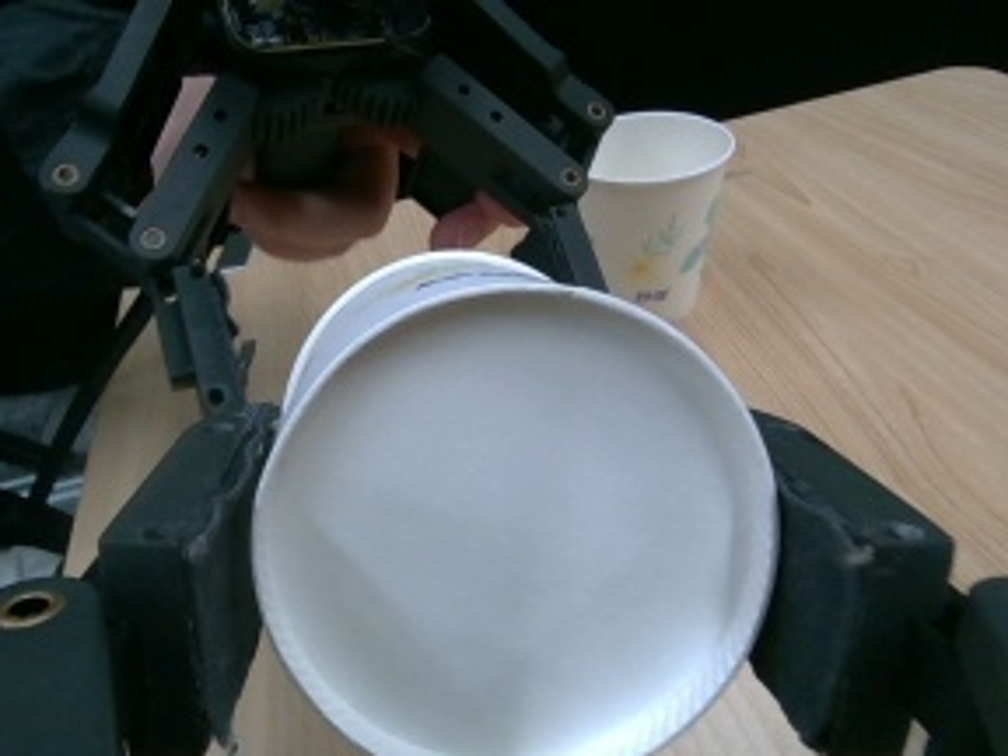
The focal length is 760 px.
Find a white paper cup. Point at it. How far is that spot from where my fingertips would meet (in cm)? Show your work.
Where the fingertips would meet: at (485, 477), depth ≈ 11.2 cm
White paper cup: at (516, 512), depth ≈ 8.1 cm
Forward = object depth − fingertip depth = 8.1 − 11.2 = -3.1 cm
Right of the fingertips ≈ 0.1 cm
Down from the fingertips ≈ 0.1 cm
Straight-line distance = √(forward² + right² + down²) = √((-3.1)² + 0.1² + 0.1²) = 3.1 cm
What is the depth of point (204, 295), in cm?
16.1
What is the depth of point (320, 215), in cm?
22.8
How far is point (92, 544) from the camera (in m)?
0.320
